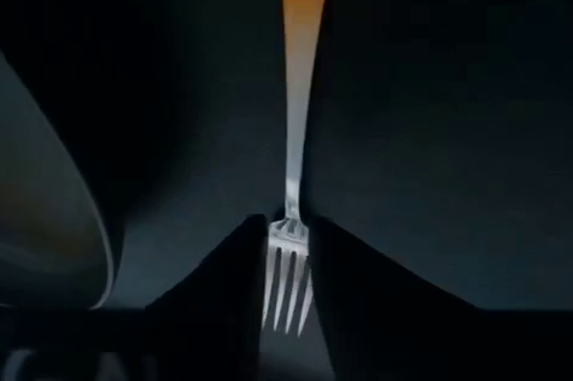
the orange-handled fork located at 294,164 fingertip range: 2.8 centimetres.
